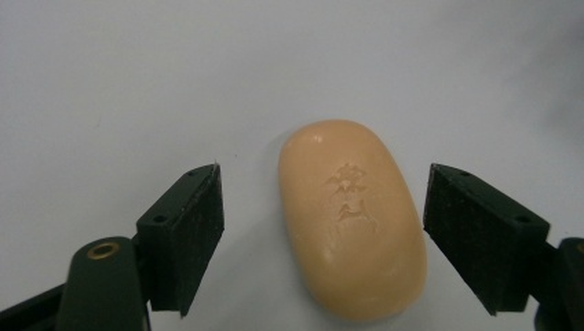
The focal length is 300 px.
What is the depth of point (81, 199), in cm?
14.7
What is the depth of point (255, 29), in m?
0.20
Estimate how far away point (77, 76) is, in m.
0.18
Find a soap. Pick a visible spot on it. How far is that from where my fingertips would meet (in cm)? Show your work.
Where the fingertips would meet: pixel (319, 182), depth ≈ 11.2 cm
Soap: pixel (353, 226), depth ≈ 11.8 cm
Forward = object depth - fingertip depth = 11.8 - 11.2 = 0.6 cm
Right of the fingertips ≈ 1.4 cm
Down from the fingertips ≈ 1.8 cm
Total distance = √(forward² + right² + down²) = √(0.6² + 1.4² + 1.8²) = 2.4 cm
